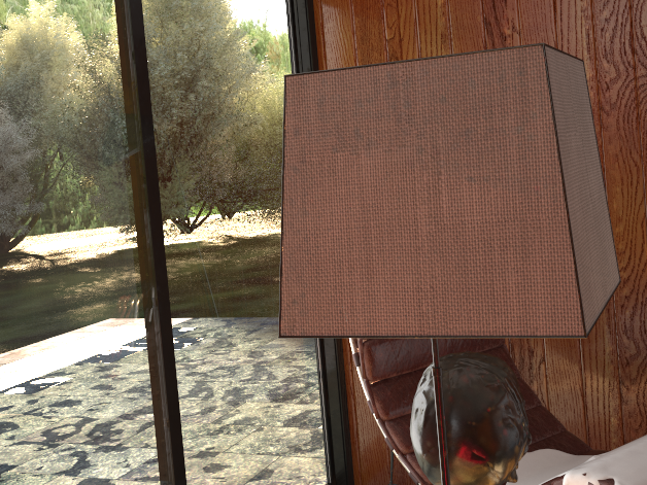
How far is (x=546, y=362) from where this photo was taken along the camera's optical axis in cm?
312

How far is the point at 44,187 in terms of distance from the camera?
1985 millimetres

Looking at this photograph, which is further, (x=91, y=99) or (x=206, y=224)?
(x=206, y=224)

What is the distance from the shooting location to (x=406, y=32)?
10.4 feet

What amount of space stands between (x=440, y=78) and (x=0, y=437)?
1342 millimetres

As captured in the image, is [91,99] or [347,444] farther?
[347,444]

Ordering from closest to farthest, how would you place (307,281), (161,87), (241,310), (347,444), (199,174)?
(307,281) → (161,87) → (199,174) → (241,310) → (347,444)

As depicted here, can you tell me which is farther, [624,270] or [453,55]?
[624,270]

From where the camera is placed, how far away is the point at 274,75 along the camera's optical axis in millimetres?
3123

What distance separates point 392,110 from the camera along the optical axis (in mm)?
907

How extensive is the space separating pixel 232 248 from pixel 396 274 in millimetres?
1933

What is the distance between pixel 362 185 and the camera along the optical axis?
3.03 ft

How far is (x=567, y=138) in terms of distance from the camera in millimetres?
898

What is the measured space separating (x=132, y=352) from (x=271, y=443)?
89cm

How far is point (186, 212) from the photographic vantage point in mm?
2585

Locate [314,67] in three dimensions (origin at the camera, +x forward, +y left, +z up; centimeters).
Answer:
(328, 3, 63)

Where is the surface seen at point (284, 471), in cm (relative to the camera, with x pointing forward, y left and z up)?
(309, 13, -76)

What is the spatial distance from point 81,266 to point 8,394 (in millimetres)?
345

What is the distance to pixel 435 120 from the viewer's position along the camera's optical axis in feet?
2.92

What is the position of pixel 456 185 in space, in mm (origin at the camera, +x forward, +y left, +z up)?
(885, -130, 55)

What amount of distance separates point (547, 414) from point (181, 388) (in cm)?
107

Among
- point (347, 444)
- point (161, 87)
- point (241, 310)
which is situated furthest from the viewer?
point (347, 444)

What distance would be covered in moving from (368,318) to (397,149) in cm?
17
